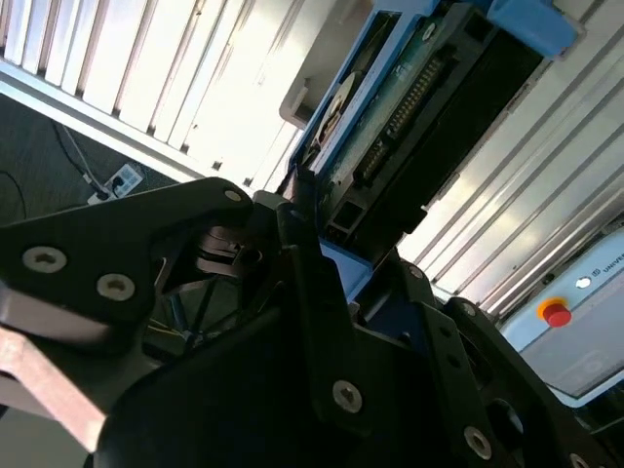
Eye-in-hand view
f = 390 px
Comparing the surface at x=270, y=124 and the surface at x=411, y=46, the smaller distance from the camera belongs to the surface at x=411, y=46.
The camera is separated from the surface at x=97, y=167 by 1.339m.
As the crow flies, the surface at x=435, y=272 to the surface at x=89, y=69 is 0.468m.
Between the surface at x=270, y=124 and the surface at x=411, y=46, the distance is 0.308m.
